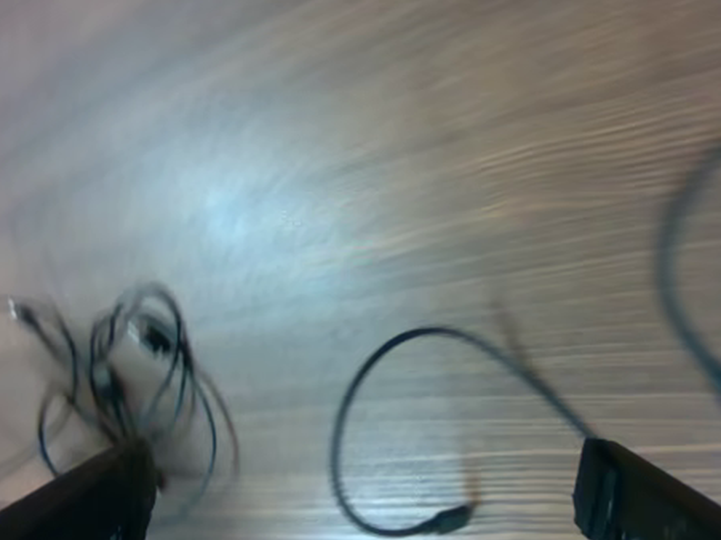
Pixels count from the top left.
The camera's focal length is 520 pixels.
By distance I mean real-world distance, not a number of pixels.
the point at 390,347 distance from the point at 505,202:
4.1 inches
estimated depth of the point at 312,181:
12.1 inches
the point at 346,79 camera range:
11.4 inches
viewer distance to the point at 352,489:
12.7 inches
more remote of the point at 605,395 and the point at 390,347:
The point at 390,347
